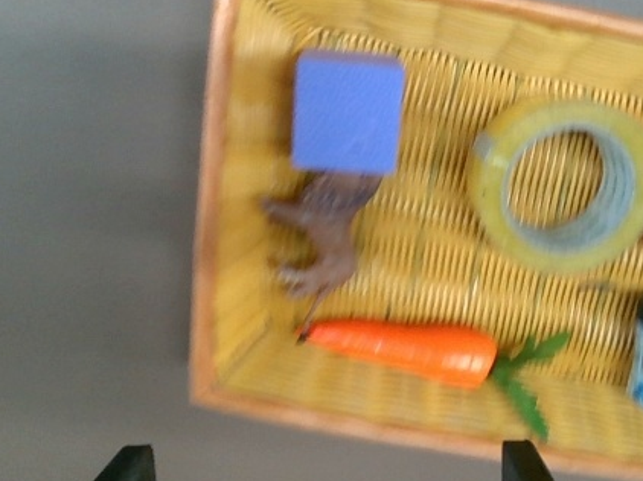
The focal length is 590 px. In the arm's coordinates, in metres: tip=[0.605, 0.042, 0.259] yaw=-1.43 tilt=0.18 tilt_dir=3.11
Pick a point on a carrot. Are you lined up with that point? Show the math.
Carrot: pixel (451, 355)
Going straight down, the gripper lands at: (362, 212)
Gap right in the image ≈ 0.062 m
Gap up in the image ≈ -0.095 m
Image right, in the arm's axes = (cos(yaw), sin(yaw)) = (cos(-1.43), sin(-1.43)) = (0.140, -0.990)
Image up, in the arm's axes = (-sin(yaw), cos(yaw)) = (0.990, 0.140)
Move = gap right × image right + gap up × image up = 0.062 × (0.140, -0.990) + (-0.095) × (0.990, 0.140) = (-0.085, -0.075) m
New position = tip + move = (0.605, 0.042) + (-0.085, -0.075) = (0.520, -0.033) m
Distance to move = √((-0.085)² + (-0.075)²) = 0.113 m
Lined up (within 0.02 m)? 0.113 ≥ 0.02, so no
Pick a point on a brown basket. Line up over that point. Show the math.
Brown basket: pixel (479, 50)
Going straight down, the gripper lands at: (362, 212)
Gap right in the image ≈ 0.074 m
Gap up in the image ≈ 0.109 m
Image right, in the arm's axes = (cos(yaw), sin(yaw)) = (cos(-1.43), sin(-1.43)) = (0.140, -0.990)
Image up, in the arm's axes = (-sin(yaw), cos(yaw)) = (0.990, 0.140)
Move = gap right × image right + gap up × image up = 0.074 × (0.140, -0.990) + 0.109 × (0.990, 0.140) = (0.118, -0.058) m
New position = tip + move = (0.605, 0.042) + (0.118, -0.058) = (0.723, -0.016) m
Distance to move = √(0.118² + (-0.058)²) = 0.131 m
Lined up to begin with (within 0.02 m)? 0.131 ≥ 0.02, so no
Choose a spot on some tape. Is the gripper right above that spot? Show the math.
Tape: pixel (614, 219)
Going straight down, the gripper lands at: (362, 212)
Gap right in the image ≈ 0.160 m
Gap up in the image ≈ 0.007 m
Image right, in the arm's axes = (cos(yaw), sin(yaw)) = (cos(-1.43), sin(-1.43)) = (0.140, -0.990)
Image up, in the arm's axes = (-sin(yaw), cos(yaw)) = (0.990, 0.140)
Move = gap right × image right + gap up × image up = 0.160 × (0.140, -0.990) + 0.007 × (0.990, 0.140) = (0.029, -0.157) m
New position = tip + move = (0.605, 0.042) + (0.029, -0.157) = (0.634, -0.115) m
Distance to move = √(0.029² + (-0.157)²) = 0.160 m
Lined up (within 0.02 m)? 0.160 ≥ 0.02, so no
